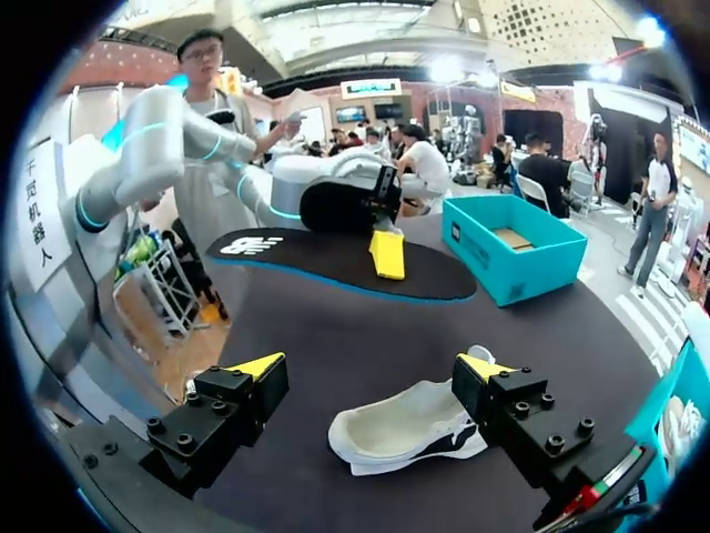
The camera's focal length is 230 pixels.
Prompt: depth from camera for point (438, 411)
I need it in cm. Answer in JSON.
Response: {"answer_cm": 24.2}

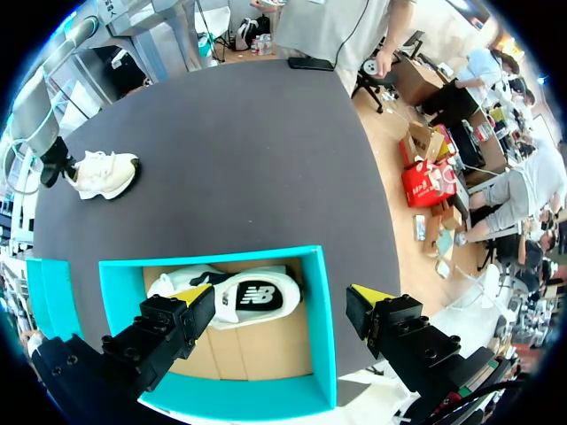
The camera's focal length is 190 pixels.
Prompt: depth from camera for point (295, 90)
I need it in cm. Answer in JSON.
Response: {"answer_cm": 46.4}

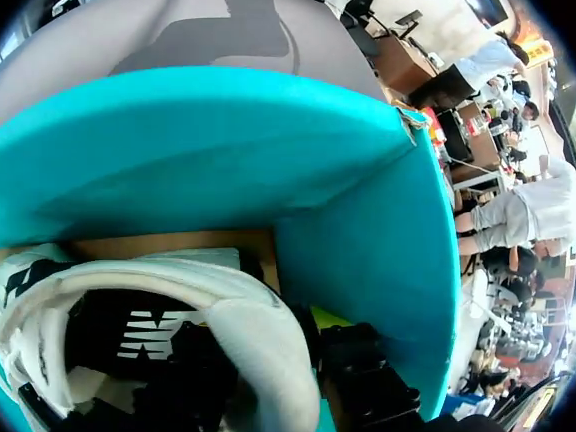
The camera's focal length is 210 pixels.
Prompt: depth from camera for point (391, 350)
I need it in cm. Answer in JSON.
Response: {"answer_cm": 6.2}

